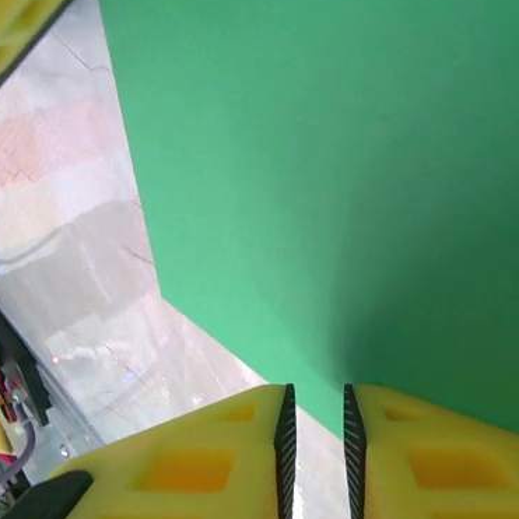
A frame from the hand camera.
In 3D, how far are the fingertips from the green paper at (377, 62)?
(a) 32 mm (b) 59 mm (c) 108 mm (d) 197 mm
b
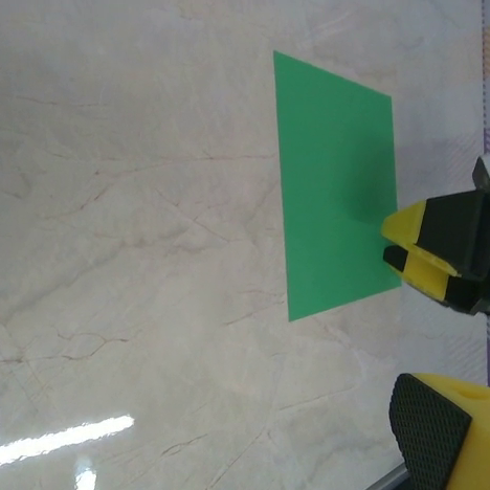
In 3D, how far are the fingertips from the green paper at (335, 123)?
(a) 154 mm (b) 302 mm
b
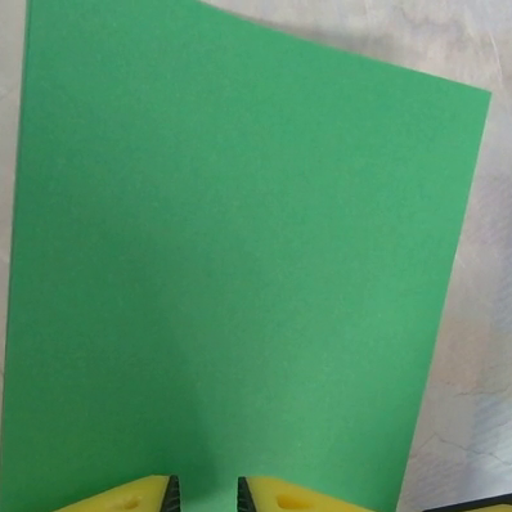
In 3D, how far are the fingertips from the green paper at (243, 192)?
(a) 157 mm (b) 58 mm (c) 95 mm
b
